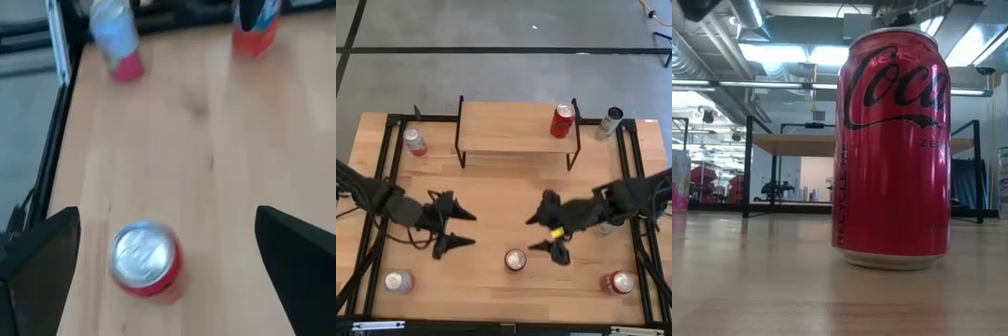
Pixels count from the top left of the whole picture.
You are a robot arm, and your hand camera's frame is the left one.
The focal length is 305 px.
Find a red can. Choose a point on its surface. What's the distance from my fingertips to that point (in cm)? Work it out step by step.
Where the fingertips would meet: pixel (171, 220), depth ≈ 10.9 cm
Red can: pixel (145, 259), depth ≈ 24.9 cm
Forward = object depth − fingertip depth = 24.9 − 10.9 = 14.0 cm
Right of the fingertips ≈ -0.7 cm
Down from the fingertips ≈ 5.6 cm
Total distance = √(forward² + right² + down²) = √(14.0² + (-0.7)² + 5.6²) = 15.1 cm
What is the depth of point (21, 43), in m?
0.630
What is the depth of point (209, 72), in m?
0.499
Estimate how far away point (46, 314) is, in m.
0.073
